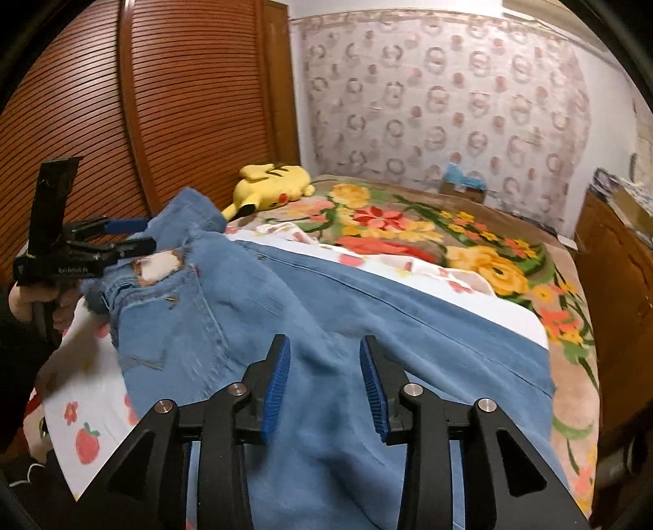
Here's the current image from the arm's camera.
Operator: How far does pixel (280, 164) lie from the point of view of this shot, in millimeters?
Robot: Estimated at 1175 millimeters.
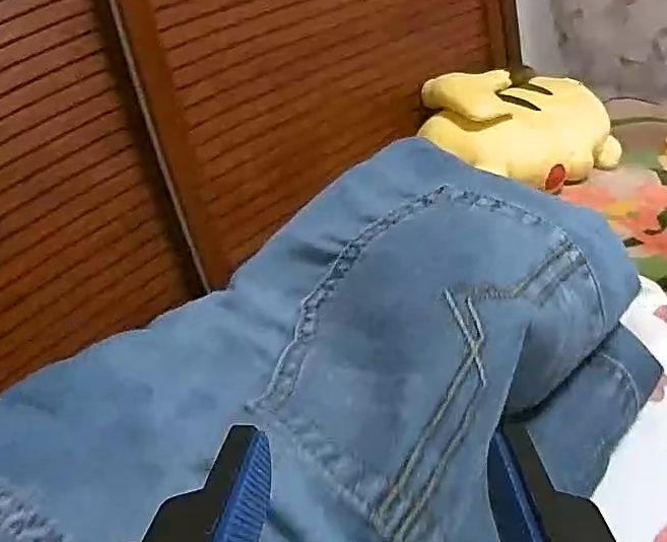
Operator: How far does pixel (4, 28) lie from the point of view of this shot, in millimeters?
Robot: Estimated at 610 millimeters.
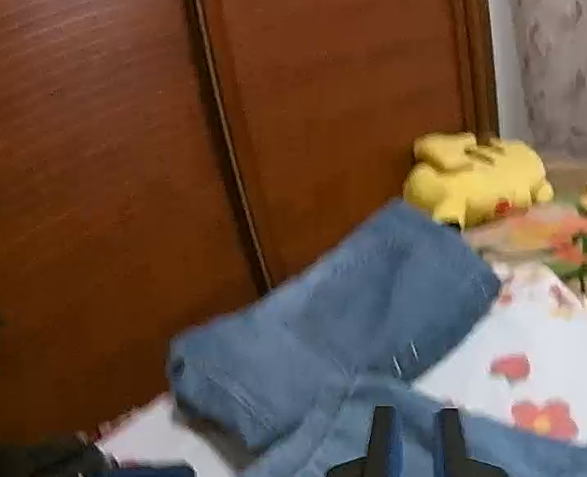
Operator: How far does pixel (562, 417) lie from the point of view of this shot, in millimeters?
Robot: Estimated at 302 millimeters.
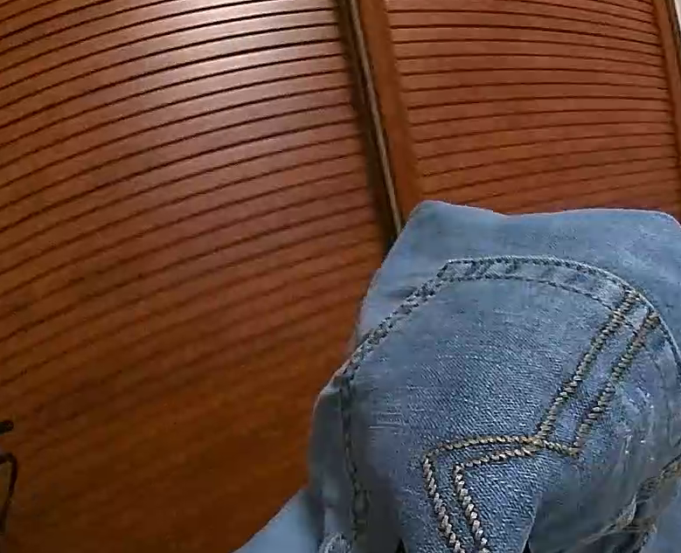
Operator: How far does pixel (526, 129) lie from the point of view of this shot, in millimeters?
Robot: Estimated at 829 millimeters.
